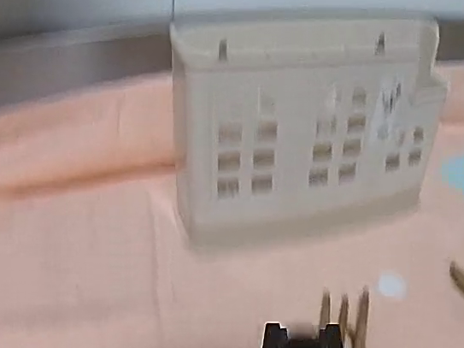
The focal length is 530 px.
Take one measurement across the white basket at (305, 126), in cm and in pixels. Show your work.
Actual size ~ 14.9 cm
Opposite edges: (306, 20), (317, 229)
Size in pixels = sqrt((317 - 306)**2 + (229 - 20)**2) = 209 px
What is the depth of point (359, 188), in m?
0.38
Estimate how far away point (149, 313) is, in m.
0.31
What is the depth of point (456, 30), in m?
0.50
